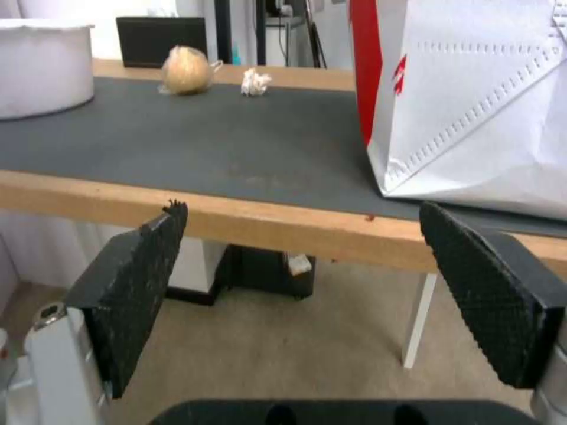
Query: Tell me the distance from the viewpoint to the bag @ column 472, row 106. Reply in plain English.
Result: It's roughly 0.207 m from the lens.
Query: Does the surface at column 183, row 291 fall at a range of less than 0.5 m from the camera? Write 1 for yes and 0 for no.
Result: 0
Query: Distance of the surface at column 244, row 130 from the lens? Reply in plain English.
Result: Its depth is about 0.394 m.
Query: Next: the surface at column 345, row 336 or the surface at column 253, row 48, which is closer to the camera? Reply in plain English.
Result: the surface at column 345, row 336
